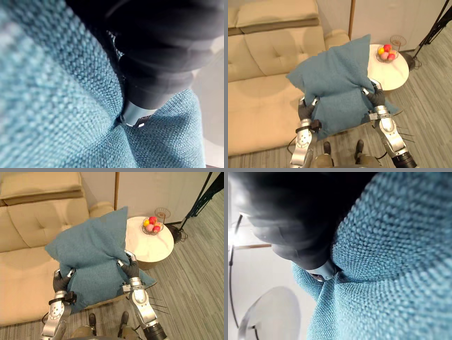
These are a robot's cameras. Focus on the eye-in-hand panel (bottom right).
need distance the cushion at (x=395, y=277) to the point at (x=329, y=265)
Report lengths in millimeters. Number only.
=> 43
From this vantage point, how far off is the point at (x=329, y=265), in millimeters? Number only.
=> 78
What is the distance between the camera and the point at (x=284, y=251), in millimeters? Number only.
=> 67
